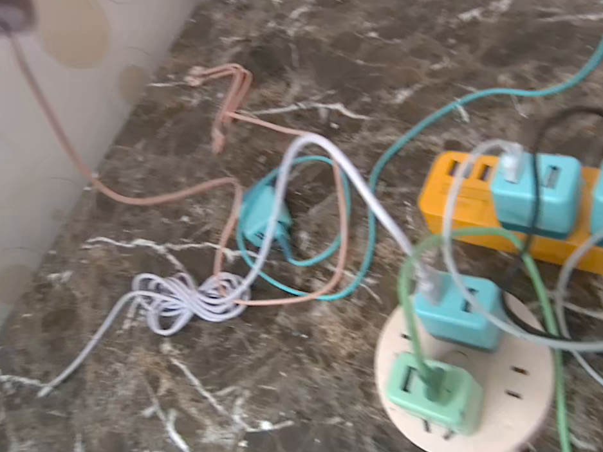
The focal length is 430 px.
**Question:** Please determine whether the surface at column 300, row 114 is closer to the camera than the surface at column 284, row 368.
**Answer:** no

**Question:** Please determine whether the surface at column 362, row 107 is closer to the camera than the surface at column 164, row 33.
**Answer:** yes

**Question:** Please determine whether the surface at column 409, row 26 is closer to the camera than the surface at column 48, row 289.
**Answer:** yes

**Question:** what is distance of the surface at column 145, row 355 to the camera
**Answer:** about 416 millimeters

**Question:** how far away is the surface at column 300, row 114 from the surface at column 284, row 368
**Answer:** about 247 millimeters

